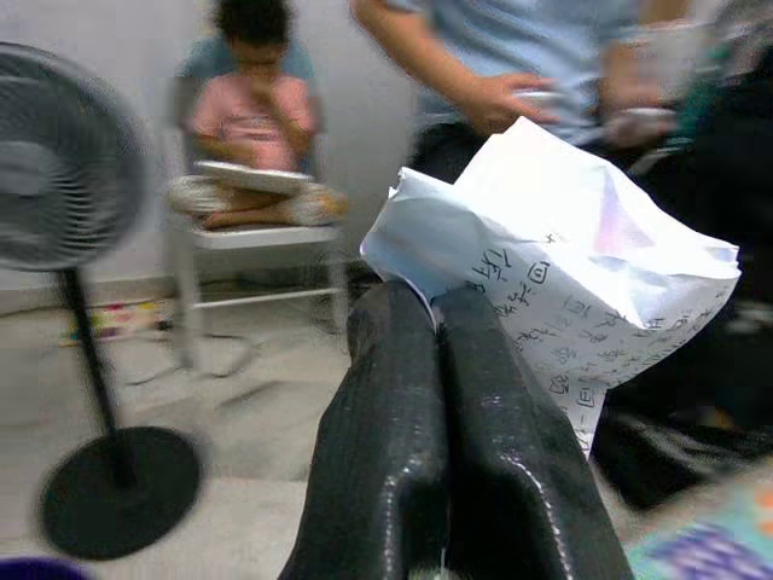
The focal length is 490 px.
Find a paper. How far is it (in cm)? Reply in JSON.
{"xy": [599, 284], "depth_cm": 9.5}
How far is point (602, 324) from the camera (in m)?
0.10
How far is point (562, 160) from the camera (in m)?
0.11
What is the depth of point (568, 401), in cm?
11.3
